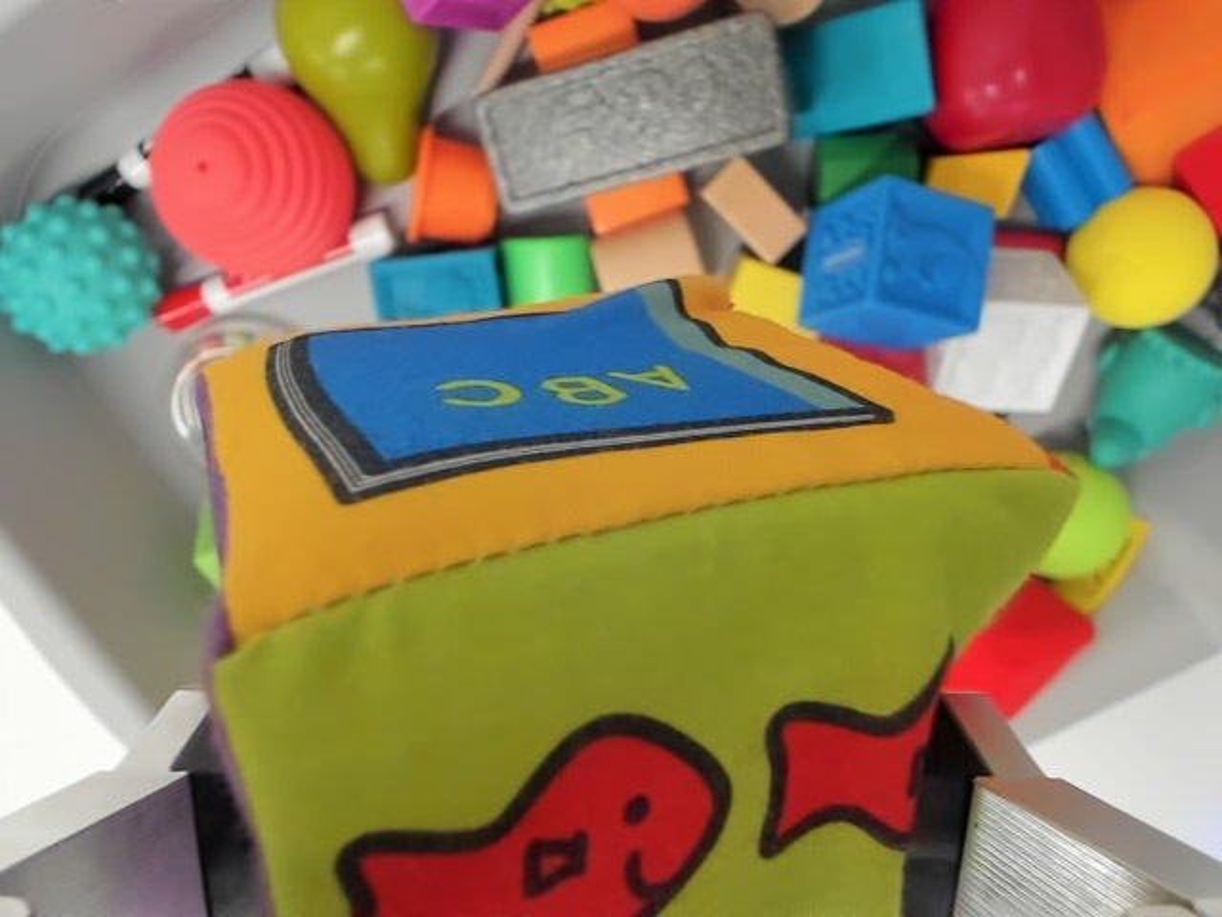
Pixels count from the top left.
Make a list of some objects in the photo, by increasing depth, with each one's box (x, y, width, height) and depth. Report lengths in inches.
blue toy block: [800, 176, 195, 174], 15.2 in
red ridged ball: [151, 80, 206, 197], 15.4 in
silver metallic brick: [475, 13, 315, 201], 15.4 in
green toy pear: [277, 0, 160, 185], 15.7 in
blue toy block: [781, 0, 155, 138], 16.0 in
orange wooden block: [527, 2, 113, 71], 16.0 in
orange wooden block: [1100, 0, 122, 183], 16.1 in
white cube: [930, 248, 160, 165], 16.5 in
yellow ball: [1067, 187, 151, 142], 16.5 in
orange wooden block: [701, 159, 107, 105], 16.6 in
blue toy block: [369, 248, 135, 73], 16.7 in
teal spiky ball: [0, 197, 160, 156], 16.7 in
blue toy block: [1023, 113, 111, 118], 16.9 in
orange wooden block: [590, 210, 115, 82], 17.4 in
orange wooden block: [584, 174, 105, 61], 17.5 in
red marker: [153, 212, 244, 119], 17.7 in
lime green ball: [1037, 453, 95, 126], 17.9 in

